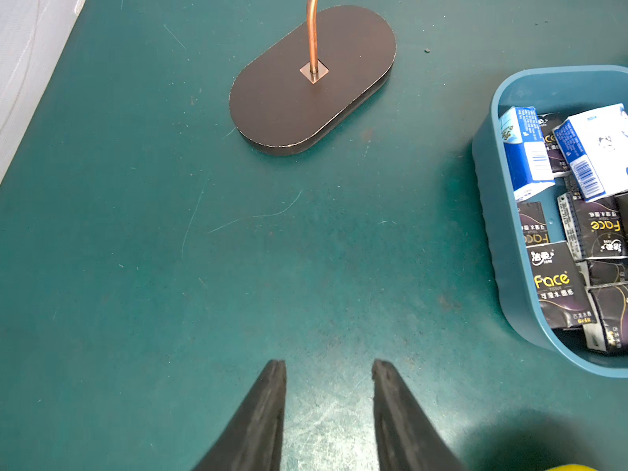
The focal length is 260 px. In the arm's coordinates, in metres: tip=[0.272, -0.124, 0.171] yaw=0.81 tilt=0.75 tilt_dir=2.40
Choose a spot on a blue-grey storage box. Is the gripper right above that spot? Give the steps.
Blue-grey storage box: at (557, 89)
Where the gripper would land: (333, 337)
Gap right in the image ≈ 0.220 m
Gap up in the image ≈ 0.216 m
Image right, in the arm's axes = (cos(yaw), sin(yaw)) = (cos(0.81), sin(0.81)) = (0.689, 0.724)
Image up, in the arm's axes = (-sin(yaw), cos(yaw)) = (-0.724, 0.689)
Move = gap right · image right + gap up · image up = 0.220 · (0.689, 0.724) + 0.216 · (-0.724, 0.689) = (-0.005, 0.308) m
Target = tip + move = (0.272, -0.124) + (-0.005, 0.308) = (0.267, 0.184) m
Distance to move = √((-0.005)² + 0.308²) = 0.308 m
Lined up (within 0.02 m)? 0.308 ≥ 0.02, so no
